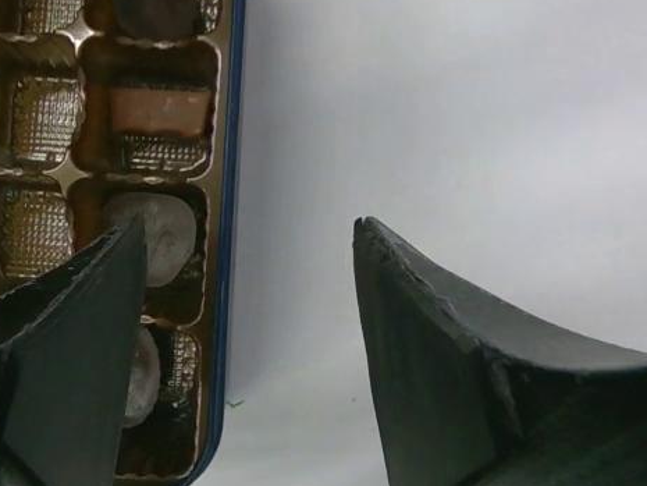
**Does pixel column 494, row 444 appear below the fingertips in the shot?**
yes

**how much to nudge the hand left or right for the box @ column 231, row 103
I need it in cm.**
0.5 centimeters left

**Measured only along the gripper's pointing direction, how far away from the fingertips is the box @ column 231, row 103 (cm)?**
4.1 centimeters

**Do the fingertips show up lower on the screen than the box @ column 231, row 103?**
yes

